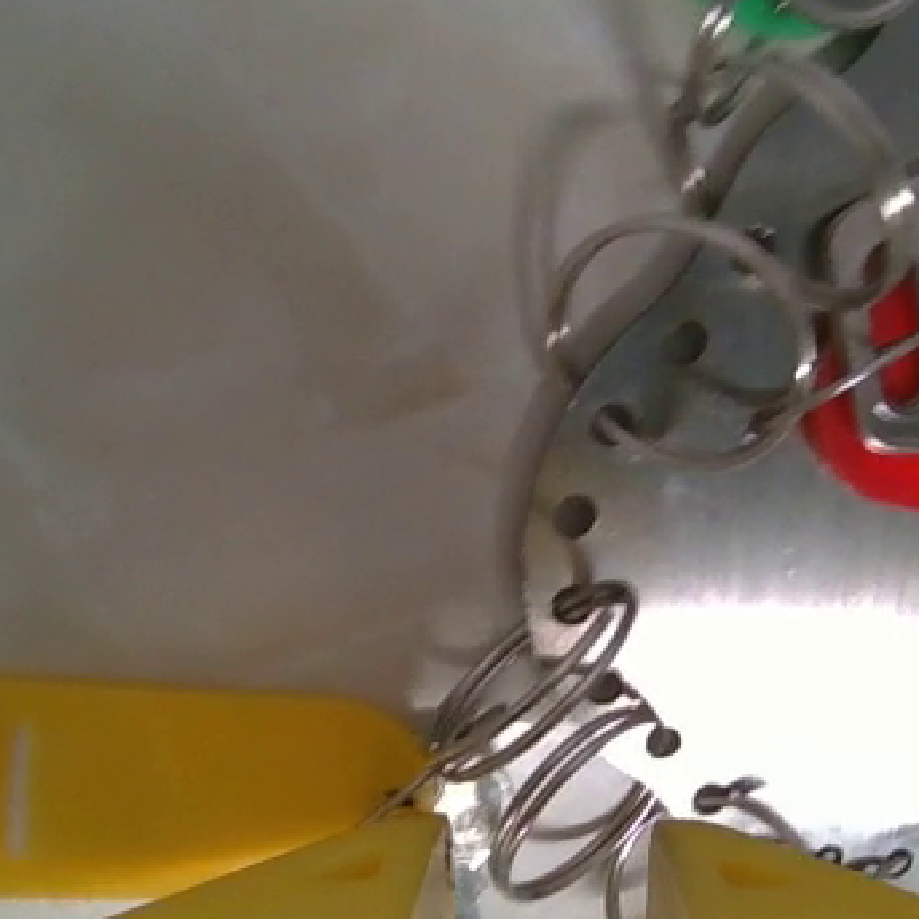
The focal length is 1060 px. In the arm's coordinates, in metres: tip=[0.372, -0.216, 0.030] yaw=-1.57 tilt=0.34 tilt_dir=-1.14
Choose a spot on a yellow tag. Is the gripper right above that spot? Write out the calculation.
Yellow tag: at (12, 783)
Spot straight below the gripper: (510, 779)
Error right in the image ≈ -0.046 m
Error up in the image ≈ 0.008 m
Image right, in the arm's axes = (cos(yaw), sin(yaw)) = (cos(-1.57), sin(-1.57)) = (0.001, -1.000)
Image up, in the arm's axes = (-sin(yaw), cos(yaw)) = (1.000, 0.001)
Move = error right × image right + error up × image up = -0.046 × (0.001, -1.000) + 0.008 × (1.000, 0.001) = (0.008, 0.046) m
New position = tip + move = (0.372, -0.216) + (0.008, 0.046) = (0.380, -0.170) m
Length of the move = √(0.008² + 0.046²) = 0.047 m
Lined up (within 0.02 m)? 0.047 ≥ 0.02, so no
